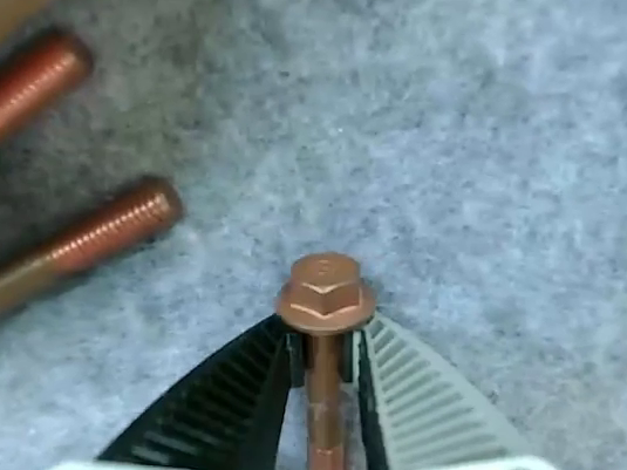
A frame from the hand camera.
The additional distance from the camera to the copper bolt seen at <325, 294>, beyond the spot at pixel <409, 447>, is 2.1 cm.
The additional distance from the camera to the spot at pixel <549, 276>, beyond the spot at pixel <416, 431>, is 2.7 cm.
The camera is separated from the spot at pixel <261, 368> by 10.2 cm.
